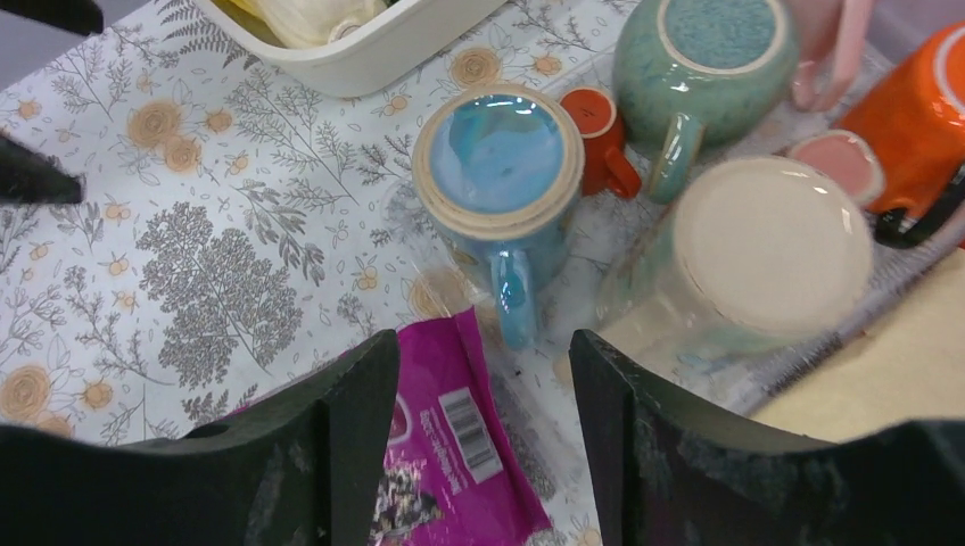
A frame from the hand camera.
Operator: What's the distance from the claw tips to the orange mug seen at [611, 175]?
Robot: 216 mm
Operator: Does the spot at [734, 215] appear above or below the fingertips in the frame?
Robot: above
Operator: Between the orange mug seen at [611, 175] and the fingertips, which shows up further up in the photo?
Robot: the orange mug seen at [611, 175]
